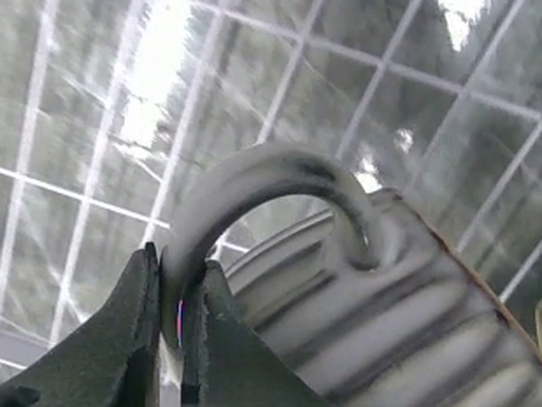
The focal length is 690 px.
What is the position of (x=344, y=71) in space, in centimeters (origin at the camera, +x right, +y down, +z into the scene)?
(2.8, -5.0, 26.4)

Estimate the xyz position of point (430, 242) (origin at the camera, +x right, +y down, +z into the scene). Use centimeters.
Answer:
(3.3, 0.8, 14.6)

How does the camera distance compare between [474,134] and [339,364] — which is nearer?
[339,364]

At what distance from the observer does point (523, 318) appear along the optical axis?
32.3cm

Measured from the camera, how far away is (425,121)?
273 mm

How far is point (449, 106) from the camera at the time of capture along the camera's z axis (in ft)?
0.881

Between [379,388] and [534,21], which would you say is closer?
[379,388]

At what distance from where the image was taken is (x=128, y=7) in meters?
0.256

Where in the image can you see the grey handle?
(258, 183)

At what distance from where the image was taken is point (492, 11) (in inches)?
9.75

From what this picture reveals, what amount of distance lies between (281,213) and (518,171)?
0.098m

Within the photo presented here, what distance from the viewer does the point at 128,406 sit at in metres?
0.074

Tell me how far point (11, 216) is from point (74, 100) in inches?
2.86

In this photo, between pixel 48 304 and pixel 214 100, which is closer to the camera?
pixel 214 100

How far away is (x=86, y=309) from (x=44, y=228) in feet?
0.169

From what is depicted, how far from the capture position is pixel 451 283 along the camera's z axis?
14.0 centimetres

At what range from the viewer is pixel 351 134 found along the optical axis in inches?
10.96

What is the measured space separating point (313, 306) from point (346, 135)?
146mm
